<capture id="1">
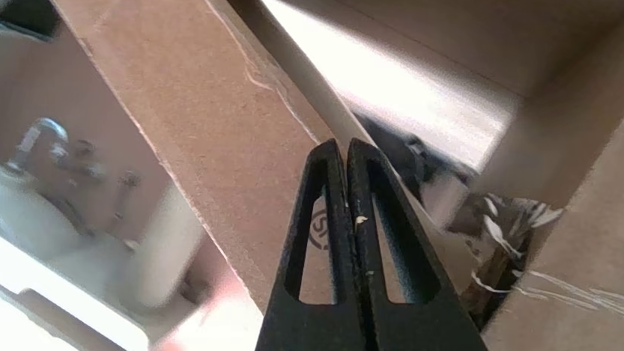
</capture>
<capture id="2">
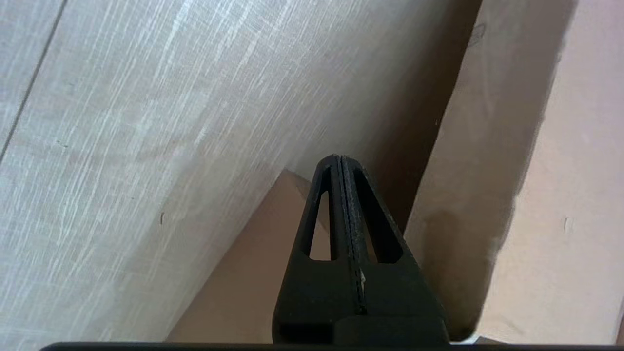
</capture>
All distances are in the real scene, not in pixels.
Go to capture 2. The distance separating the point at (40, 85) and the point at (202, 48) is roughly nine centimetres.
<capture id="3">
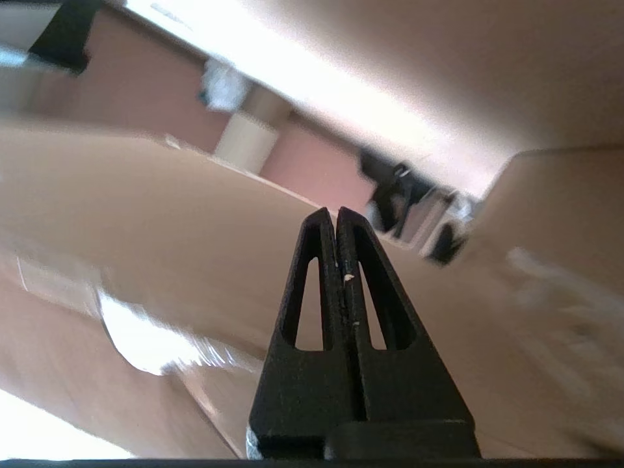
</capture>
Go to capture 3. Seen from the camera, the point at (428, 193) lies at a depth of one hundred thirty-six centimetres.
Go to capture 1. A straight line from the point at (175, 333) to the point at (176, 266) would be thirty-two centimetres long.
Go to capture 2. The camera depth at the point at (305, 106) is twenty-two centimetres.
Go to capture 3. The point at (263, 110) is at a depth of one hundred thirty-four centimetres.
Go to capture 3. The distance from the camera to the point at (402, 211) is one hundred thirty-eight centimetres.
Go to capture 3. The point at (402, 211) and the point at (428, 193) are ten centimetres apart.
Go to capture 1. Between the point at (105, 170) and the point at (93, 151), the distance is eight centimetres.
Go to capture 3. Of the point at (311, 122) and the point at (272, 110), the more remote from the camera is the point at (311, 122).
